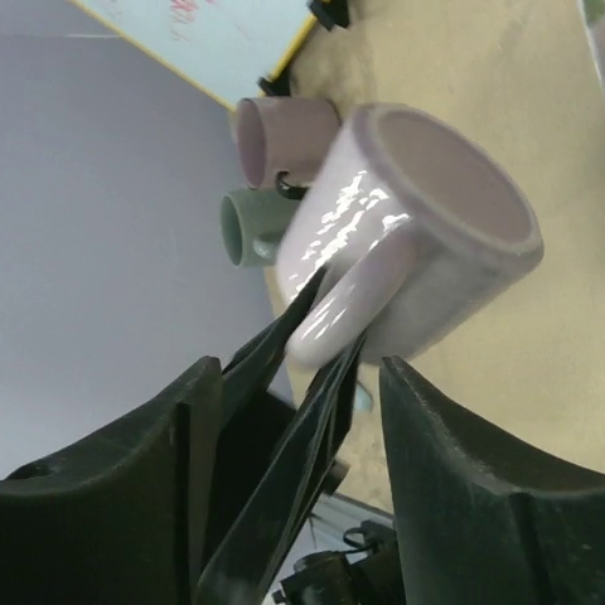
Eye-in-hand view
**Question:** To push the lilac mug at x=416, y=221 toward the gripper, which side of it should your hand go on, left or right, as seen from the camera? Return JSON.
**Answer:** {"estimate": "right"}

**Question:** If you covered the right half of this photo with your hand, would most of the lilac mug still be visible? Return JSON.
**Answer:** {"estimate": "no"}

